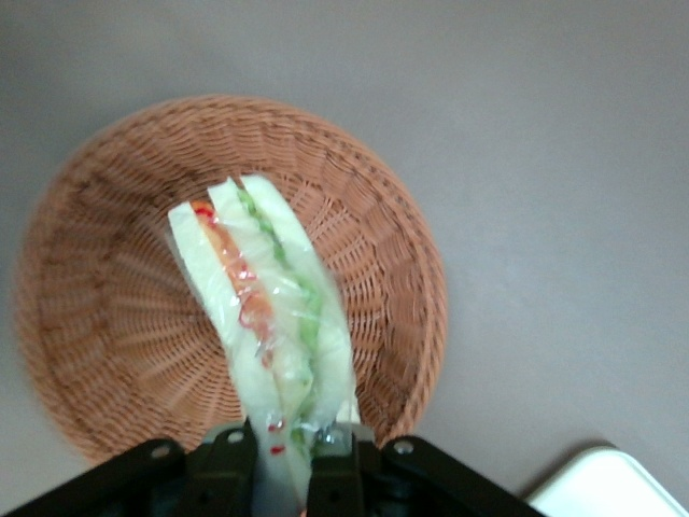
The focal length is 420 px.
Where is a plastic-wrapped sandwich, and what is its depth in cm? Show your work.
Location: (264, 288)
Endpoints: (227, 357), (345, 321)
Size in the image = √((345 − 227)² + (357 − 321)²) = 123 px
Actual size ≈ 3.8 cm
Depth = focal length × actual size ÷ size in the image = 420 × 3.8 ÷ 123 = 13.0 cm
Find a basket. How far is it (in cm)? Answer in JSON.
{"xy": [121, 345], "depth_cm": 32.7}
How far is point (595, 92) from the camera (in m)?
0.313
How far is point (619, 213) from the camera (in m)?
0.326
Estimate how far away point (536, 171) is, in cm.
32.2
